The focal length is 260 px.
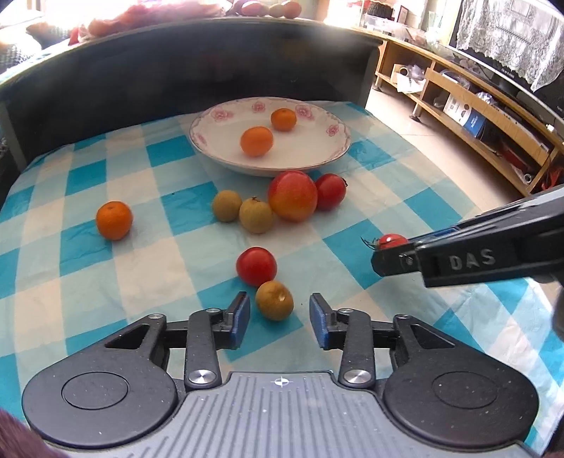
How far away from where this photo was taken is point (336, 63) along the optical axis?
0.367 m

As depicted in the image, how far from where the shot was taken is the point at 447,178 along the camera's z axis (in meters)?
0.297

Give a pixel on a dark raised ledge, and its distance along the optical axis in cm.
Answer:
(176, 63), 27.8 cm

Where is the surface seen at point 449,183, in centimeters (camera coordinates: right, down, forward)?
(22.0, -7.2, 29.1)

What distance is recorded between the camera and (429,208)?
0.260 meters

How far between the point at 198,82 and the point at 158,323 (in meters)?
0.350

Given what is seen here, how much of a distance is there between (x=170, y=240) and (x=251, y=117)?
0.214 metres

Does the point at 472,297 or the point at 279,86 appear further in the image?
the point at 279,86

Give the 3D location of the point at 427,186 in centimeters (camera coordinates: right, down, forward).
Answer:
(17.8, -6.4, 28.4)

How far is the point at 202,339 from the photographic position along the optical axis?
0.264ft

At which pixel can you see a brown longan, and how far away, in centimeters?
(274, 300), 15.8 centimeters

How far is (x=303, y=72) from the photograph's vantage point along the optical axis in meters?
0.364

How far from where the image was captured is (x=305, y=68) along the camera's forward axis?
1.176 ft

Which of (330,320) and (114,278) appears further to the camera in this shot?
(114,278)

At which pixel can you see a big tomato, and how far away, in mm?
(293, 195), 207 mm

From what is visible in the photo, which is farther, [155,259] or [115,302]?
[155,259]

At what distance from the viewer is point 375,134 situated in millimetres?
352

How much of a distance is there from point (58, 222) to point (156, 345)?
22.4 centimetres

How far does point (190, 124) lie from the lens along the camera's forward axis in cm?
33.0

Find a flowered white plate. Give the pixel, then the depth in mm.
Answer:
(212, 116), 300 mm

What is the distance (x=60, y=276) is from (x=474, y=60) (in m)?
1.614

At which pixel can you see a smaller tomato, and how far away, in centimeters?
(330, 192), 23.1 centimeters
